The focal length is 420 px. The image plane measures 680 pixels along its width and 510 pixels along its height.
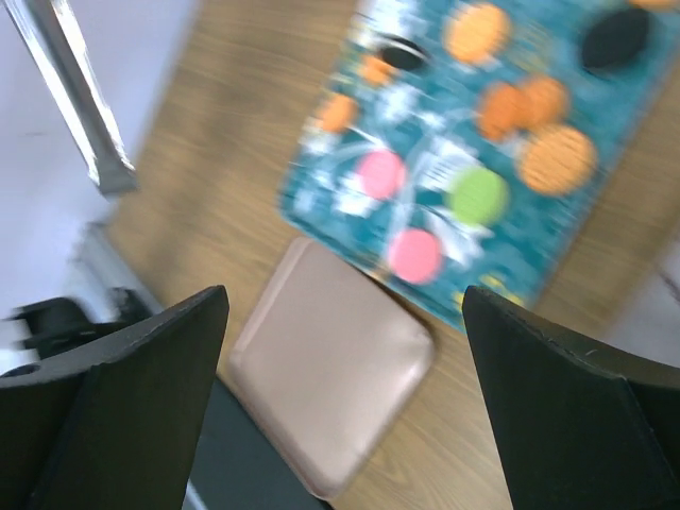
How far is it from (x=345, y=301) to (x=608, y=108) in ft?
0.803

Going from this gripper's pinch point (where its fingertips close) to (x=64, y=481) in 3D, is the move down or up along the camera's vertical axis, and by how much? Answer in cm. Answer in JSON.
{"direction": "down", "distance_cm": 2.1}

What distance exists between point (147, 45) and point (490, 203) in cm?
61.1

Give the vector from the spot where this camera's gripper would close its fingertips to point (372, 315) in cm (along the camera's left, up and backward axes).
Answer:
(-2.5, -3.3, -21.0)

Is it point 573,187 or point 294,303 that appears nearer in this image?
point 573,187

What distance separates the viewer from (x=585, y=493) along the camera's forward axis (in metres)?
0.080

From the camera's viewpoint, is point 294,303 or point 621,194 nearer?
point 621,194

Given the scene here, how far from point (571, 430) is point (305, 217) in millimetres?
355

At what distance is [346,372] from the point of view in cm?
36.8

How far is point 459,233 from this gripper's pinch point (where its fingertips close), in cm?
19.5

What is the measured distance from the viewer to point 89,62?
60.5 cm

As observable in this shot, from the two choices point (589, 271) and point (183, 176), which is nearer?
point (589, 271)

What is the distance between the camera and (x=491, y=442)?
291 millimetres

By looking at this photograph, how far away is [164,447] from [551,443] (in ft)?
0.288

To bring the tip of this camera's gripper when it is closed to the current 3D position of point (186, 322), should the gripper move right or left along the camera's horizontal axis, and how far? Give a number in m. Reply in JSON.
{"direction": "left", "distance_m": 0.041}

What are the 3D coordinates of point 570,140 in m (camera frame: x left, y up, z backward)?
(-0.149, 0.077, -0.273)

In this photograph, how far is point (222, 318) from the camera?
0.141 m

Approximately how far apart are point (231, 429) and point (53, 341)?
0.205 meters

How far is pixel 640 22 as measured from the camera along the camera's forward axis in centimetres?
25.6

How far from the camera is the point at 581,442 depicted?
7.6 cm

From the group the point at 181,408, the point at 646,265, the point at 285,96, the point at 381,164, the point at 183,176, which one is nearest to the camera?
the point at 181,408

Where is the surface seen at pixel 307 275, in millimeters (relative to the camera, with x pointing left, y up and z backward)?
(36, -19, -409)

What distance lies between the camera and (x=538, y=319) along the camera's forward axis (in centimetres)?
10.4

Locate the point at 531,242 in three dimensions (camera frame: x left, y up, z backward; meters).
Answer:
(-0.130, 0.010, -0.288)

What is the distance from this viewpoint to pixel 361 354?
361mm

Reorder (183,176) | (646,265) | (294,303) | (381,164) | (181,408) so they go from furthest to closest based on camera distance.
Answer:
(183,176), (294,303), (381,164), (646,265), (181,408)

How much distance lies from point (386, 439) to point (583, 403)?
292 millimetres
